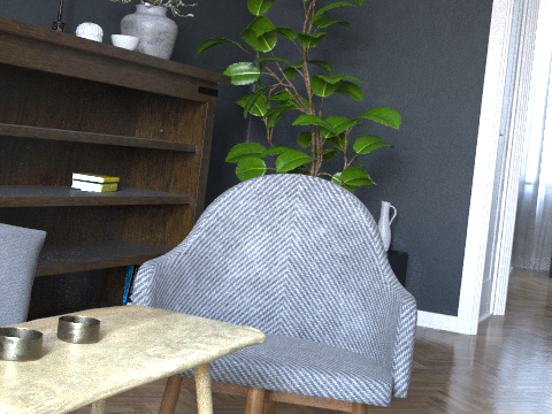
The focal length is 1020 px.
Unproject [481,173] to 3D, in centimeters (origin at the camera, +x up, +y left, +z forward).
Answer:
(18, -110, 547)

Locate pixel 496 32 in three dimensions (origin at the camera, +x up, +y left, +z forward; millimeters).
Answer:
(935, -1182, 5432)

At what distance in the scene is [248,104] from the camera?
4790mm

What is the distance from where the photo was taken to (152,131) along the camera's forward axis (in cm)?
467

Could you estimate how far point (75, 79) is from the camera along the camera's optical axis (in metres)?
4.18

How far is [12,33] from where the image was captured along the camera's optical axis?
3146 millimetres

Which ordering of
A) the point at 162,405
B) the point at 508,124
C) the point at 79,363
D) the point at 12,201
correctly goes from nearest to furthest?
the point at 79,363
the point at 162,405
the point at 12,201
the point at 508,124

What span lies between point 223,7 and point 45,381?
14.4 feet

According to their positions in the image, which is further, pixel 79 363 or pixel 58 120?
pixel 58 120

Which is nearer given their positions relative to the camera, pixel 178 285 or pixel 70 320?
pixel 70 320

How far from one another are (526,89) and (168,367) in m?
5.23

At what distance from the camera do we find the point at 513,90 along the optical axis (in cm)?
623

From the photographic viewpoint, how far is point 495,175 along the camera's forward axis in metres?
5.50

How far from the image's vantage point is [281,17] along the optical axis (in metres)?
5.92

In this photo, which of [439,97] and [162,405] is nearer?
[162,405]

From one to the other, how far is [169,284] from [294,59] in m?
3.63

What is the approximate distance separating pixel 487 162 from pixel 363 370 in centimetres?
339

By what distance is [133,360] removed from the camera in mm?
1472

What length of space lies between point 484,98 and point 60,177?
95.4 inches

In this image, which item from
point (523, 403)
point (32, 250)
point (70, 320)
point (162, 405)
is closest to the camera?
point (70, 320)

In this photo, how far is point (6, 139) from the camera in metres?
3.81

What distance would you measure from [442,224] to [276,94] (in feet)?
4.36

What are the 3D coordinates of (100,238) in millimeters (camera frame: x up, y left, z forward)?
(-139, 780, 4548)
